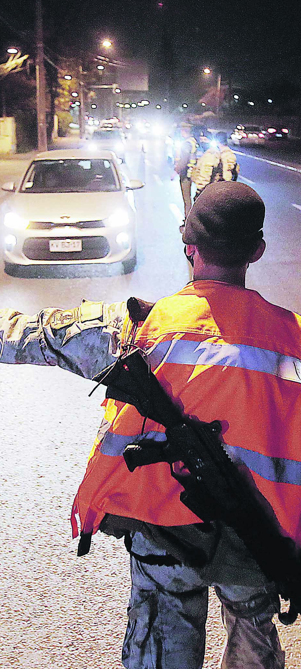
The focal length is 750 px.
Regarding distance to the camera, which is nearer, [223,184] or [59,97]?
[223,184]

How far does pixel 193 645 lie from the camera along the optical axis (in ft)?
6.48

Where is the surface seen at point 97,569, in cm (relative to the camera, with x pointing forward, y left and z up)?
(363, 26, -114)

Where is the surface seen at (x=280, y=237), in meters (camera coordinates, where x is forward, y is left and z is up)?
(14.05, -2.42, 1.81)

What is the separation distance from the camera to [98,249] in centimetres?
1013

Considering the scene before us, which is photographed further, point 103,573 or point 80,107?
point 80,107

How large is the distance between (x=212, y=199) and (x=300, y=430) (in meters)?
0.66

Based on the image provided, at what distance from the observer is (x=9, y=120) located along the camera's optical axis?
43725 millimetres

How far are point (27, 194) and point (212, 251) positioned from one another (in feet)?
30.4

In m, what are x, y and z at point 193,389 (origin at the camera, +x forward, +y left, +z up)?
(1.81, -0.10, -0.13)

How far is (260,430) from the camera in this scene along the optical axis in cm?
179

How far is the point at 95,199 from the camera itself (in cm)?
1071

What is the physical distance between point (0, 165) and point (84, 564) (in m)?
32.4

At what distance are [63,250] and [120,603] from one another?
7107mm

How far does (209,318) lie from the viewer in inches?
74.4

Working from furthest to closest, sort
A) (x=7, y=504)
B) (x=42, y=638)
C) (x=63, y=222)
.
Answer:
(x=63, y=222)
(x=7, y=504)
(x=42, y=638)

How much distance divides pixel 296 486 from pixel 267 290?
7651mm

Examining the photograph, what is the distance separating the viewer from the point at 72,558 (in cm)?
371

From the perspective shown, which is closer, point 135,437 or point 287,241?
point 135,437

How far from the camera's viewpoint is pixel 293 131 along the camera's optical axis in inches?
2714

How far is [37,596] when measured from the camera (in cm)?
339

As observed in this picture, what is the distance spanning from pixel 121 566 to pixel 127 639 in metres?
1.67

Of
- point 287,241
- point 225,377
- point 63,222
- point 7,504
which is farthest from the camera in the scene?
point 287,241
